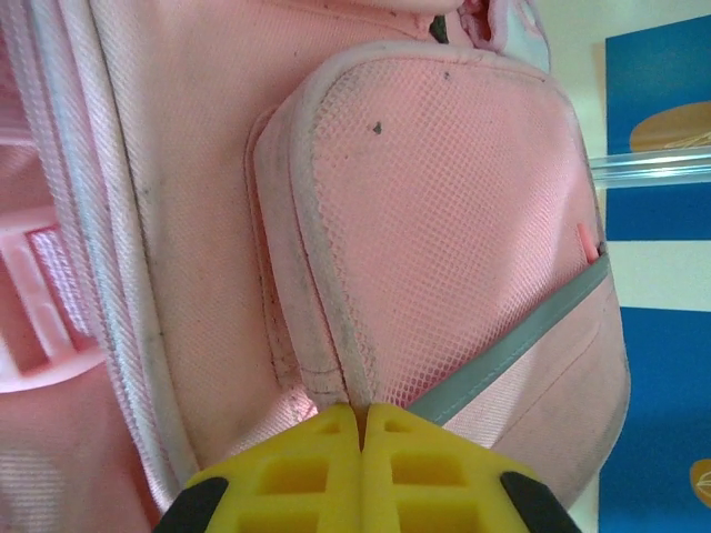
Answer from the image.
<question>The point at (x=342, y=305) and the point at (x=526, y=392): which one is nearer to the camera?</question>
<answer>The point at (x=342, y=305)</answer>
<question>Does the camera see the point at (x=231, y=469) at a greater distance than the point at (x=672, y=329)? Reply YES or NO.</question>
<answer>NO</answer>
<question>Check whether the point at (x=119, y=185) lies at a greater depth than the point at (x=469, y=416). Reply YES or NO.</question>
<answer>NO</answer>
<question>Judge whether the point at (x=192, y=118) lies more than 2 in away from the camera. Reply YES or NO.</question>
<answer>YES</answer>
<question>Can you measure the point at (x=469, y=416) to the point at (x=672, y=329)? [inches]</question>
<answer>26 in</answer>
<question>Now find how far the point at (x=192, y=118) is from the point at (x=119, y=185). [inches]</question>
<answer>1 in</answer>
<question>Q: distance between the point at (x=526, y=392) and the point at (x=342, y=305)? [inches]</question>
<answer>3 in</answer>
